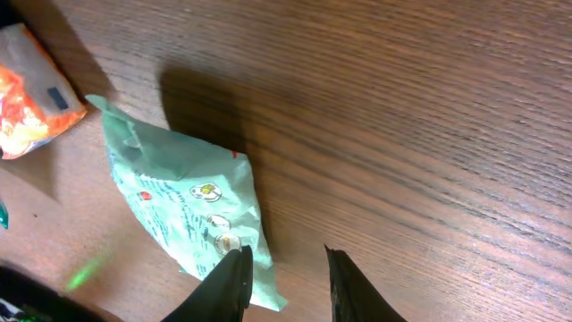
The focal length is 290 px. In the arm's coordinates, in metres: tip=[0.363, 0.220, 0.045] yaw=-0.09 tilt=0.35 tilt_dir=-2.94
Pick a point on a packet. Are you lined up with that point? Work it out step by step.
Packet: pixel (183, 179)
Going straight down, the gripper lands at: (320, 179)
Error right in the picture ~ -0.046 m
Error up in the picture ~ 0.014 m
Picture right, in the arm's axes = (cos(yaw), sin(yaw)) = (cos(-0.09), sin(-0.09)) = (0.996, -0.090)
Picture up, in the arm's axes = (-sin(yaw), cos(yaw)) = (0.090, 0.996)
Move = error right * picture right + error up * picture up = -0.046 * (0.996, -0.090) + 0.014 * (0.090, 0.996) = (-0.045, 0.018) m
Target = tip + move = (0.363, 0.220) + (-0.045, 0.018) = (0.318, 0.238) m
Distance to move = sqrt((-0.045)**2 + 0.018**2) = 0.048 m
Lined up (within 0.02 m)? 0.048 >= 0.02, so no
